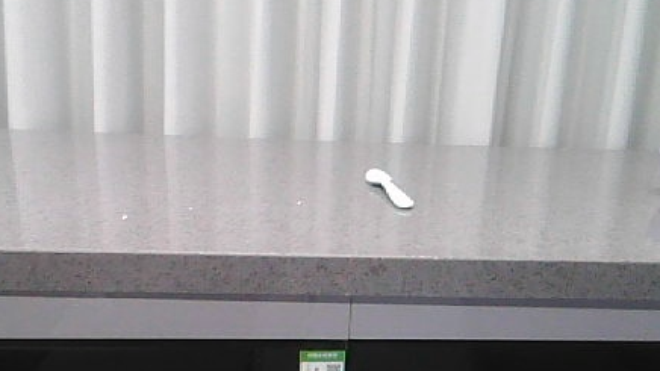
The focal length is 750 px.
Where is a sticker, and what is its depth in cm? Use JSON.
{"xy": [320, 367], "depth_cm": 69.7}
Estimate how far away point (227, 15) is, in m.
1.24
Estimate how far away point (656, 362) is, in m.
0.72
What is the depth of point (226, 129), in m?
1.29
